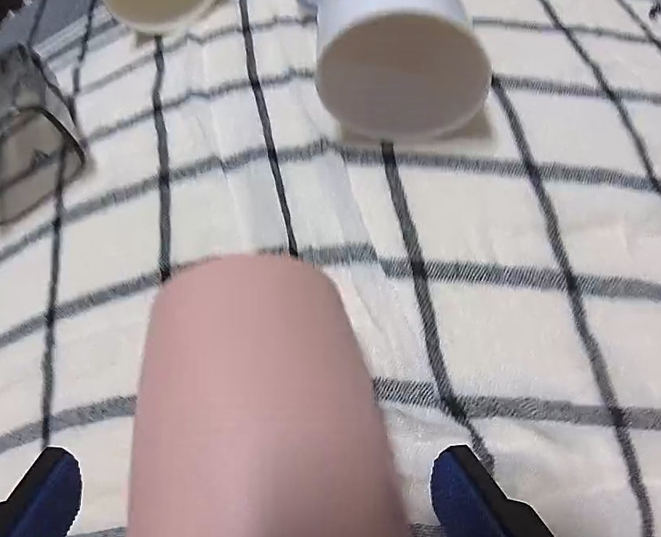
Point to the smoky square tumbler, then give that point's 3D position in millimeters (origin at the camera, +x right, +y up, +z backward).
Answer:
[9,146], at (-196, 83, -254)

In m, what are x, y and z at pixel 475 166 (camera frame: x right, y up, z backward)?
(0.061, 0.043, -0.197)

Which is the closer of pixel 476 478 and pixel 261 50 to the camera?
pixel 476 478

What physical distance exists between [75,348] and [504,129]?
8.19 inches

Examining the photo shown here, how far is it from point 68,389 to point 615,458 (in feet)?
0.684

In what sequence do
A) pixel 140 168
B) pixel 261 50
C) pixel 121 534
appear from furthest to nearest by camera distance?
pixel 261 50 > pixel 140 168 > pixel 121 534

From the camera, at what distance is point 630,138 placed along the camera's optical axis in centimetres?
19.1

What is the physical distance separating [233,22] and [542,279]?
0.752ft

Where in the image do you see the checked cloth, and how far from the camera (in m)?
(609, 330), 0.156 m

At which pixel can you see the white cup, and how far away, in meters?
(397, 50), 0.167 meters

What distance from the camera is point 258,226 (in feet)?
0.650

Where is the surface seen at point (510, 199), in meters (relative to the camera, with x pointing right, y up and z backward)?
(0.072, 0.028, -0.187)

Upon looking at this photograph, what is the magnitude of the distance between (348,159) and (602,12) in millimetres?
194

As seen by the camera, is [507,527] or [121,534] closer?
[507,527]

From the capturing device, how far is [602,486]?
0.432ft

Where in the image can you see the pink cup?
(277,482)

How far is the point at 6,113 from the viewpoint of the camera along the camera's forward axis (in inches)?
8.35

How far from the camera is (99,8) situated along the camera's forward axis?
326mm

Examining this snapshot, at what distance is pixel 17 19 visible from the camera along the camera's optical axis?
364 millimetres

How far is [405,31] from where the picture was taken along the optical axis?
6.27 inches

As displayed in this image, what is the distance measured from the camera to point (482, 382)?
155 millimetres
